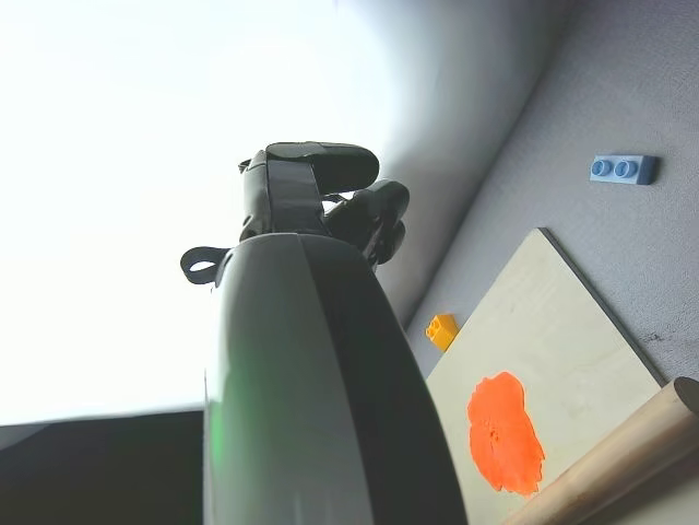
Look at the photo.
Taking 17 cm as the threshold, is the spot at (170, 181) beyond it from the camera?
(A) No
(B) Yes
B
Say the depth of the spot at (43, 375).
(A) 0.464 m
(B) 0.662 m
A
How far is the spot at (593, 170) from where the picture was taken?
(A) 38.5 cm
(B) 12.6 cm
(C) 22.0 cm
C
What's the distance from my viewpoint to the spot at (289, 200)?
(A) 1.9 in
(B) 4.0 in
B
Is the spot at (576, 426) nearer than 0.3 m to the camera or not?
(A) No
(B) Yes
B
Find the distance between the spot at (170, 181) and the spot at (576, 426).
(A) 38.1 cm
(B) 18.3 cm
A
